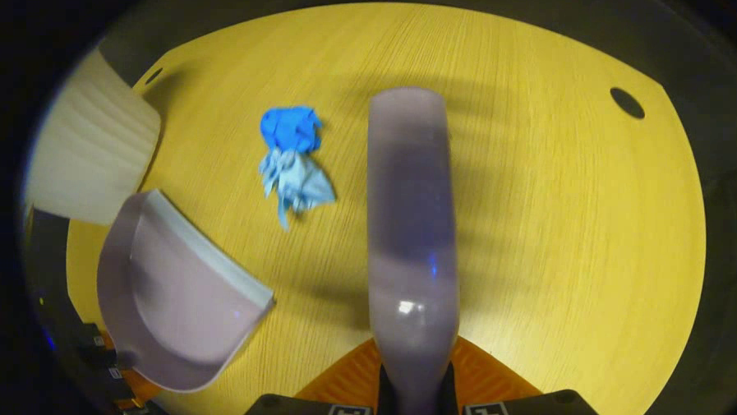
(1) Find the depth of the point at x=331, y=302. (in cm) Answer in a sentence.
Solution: The point at x=331, y=302 lies at roughly 18.0 centimeters from the camera.
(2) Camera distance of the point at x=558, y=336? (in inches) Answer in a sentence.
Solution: Looking through the camera, the point at x=558, y=336 is about 5.3 inches away.
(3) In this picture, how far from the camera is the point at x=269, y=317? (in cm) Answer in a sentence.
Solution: Measured from the camera, the point at x=269, y=317 is 18.4 centimeters away.
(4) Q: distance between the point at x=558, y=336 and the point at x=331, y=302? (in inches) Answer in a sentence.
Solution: The real-world distance between the point at x=558, y=336 and the point at x=331, y=302 is approximately 7.0 inches.
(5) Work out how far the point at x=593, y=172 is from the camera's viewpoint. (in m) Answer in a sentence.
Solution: In camera coordinates, the point at x=593, y=172 has a depth of 0.168 meters.
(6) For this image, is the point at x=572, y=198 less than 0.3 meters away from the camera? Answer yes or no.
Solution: Yes.
